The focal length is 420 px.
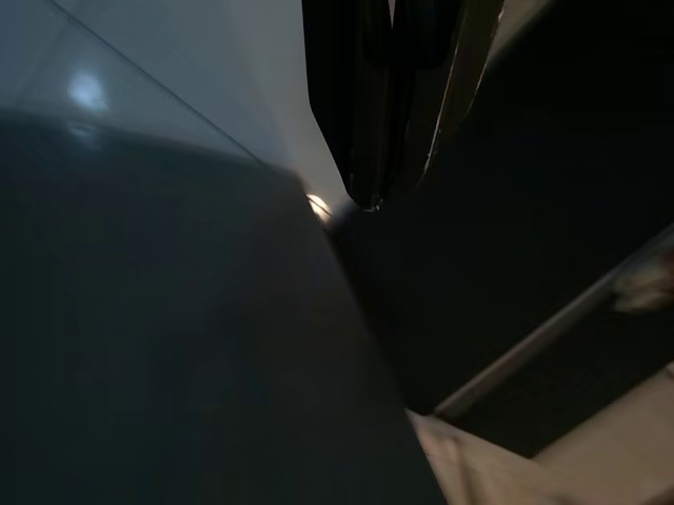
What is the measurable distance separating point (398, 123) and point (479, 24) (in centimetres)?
2.0

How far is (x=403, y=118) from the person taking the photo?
0.08m

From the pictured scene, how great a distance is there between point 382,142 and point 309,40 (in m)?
0.02

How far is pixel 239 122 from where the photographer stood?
0.82 m

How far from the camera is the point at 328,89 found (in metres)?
0.07

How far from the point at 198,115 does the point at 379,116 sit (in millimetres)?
797

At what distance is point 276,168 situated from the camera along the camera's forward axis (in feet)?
2.85

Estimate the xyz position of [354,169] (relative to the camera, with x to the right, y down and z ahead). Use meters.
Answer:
(0.004, -0.019, 0.086)

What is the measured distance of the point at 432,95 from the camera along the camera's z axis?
71 mm

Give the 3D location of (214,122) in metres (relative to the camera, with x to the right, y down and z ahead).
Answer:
(-0.236, -0.264, 0.794)

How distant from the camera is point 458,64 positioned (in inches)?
2.68

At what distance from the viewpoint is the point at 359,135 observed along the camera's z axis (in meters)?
0.08

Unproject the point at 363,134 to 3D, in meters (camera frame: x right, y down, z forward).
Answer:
(0.005, -0.024, 0.078)

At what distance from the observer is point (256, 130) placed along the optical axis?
32.71 inches

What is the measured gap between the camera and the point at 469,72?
72 mm
